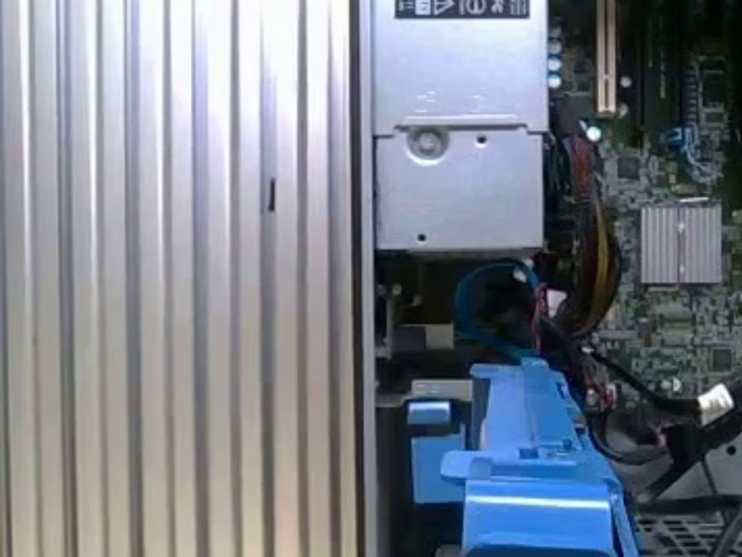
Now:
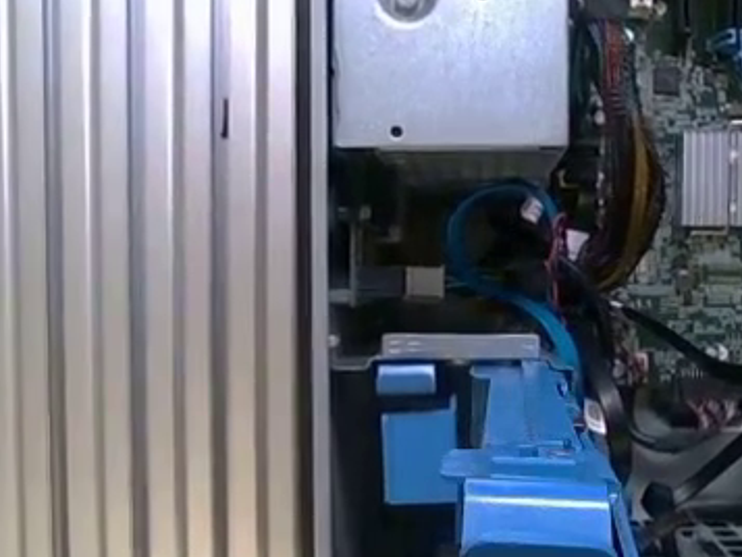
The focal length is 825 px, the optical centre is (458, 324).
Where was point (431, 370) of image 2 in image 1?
[447, 406]
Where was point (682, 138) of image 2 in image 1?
[641, 213]
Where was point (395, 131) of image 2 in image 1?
[421, 238]
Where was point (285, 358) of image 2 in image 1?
[322, 390]
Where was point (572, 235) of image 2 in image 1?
[553, 295]
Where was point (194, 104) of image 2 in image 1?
[247, 188]
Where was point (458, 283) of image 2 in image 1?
[464, 336]
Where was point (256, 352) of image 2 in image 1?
[299, 385]
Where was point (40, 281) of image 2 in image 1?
[122, 329]
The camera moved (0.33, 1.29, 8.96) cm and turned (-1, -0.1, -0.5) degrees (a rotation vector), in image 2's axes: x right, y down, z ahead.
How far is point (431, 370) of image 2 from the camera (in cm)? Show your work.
In image 1: (447, 406)
Lens distortion: small
Corrected for the turn = (447, 406) rotated by (1, 0.1, 0.5) degrees = (448, 391)
Shift in y = 391 - 370 = 21 px
Pixels from centre = 391 - 324 = 67 px
Depth = (focal length · move down - pixels from centre · move ahead) / shift = (825 · 1.29 - 67 · 8.96) / 21 = (1064.25 - 600.32) / 21 = 463.93 / 21 = 22.1 cm
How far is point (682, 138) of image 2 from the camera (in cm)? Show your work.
In image 1: (641, 213)
Lens distortion: small
Corrected for the turn = (641, 213) rotated by (1, 0.1, 0.5) degrees = (644, 200)
Shift in y = 200 - 138 = 62 px
Pixels from centre = 200 - 324 = -124 px
Depth = (focal length · move down - pixels from centre · move ahead) / shift = (825 · 1.29 - (-124) · 8.96) / 62 = (1064.25 - (-1111.04)) / 62 = 2175.29 / 62 = 35.1 cm
